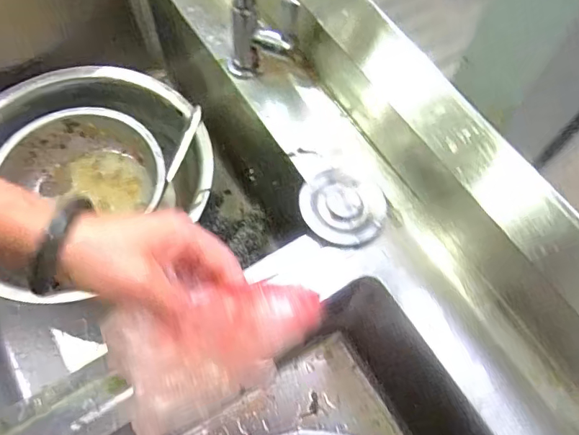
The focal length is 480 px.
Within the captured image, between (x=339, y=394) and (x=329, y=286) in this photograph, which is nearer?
(x=329, y=286)

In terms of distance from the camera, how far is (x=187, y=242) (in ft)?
1.048

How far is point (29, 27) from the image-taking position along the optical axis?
2.273 feet

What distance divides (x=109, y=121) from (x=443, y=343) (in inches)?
24.05

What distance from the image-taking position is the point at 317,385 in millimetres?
664

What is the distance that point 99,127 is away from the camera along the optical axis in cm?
77.9

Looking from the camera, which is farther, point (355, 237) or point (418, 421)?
point (418, 421)

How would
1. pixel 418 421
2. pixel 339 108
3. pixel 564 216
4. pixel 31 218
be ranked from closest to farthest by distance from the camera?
pixel 31 218 → pixel 564 216 → pixel 339 108 → pixel 418 421

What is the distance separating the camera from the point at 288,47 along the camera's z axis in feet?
1.691

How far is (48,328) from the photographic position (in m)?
0.688

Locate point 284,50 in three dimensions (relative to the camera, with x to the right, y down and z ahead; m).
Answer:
(-0.006, -0.181, 0.518)

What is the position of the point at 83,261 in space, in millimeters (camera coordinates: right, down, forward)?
(-125, 27, 289)

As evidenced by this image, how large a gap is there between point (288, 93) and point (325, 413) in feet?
1.395

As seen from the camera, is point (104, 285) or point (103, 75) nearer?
point (104, 285)

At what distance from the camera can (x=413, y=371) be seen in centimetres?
65.4

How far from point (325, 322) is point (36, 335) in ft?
1.354

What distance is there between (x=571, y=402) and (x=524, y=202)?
0.181 meters

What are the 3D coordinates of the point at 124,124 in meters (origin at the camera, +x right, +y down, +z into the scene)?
(-0.269, -0.152, 0.775)

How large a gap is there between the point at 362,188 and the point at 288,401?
13.24 inches

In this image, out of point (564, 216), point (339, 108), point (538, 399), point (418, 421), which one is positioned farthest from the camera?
point (418, 421)

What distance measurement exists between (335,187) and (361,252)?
0.233 ft

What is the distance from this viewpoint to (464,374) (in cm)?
43.8

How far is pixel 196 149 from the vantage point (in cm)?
70.7
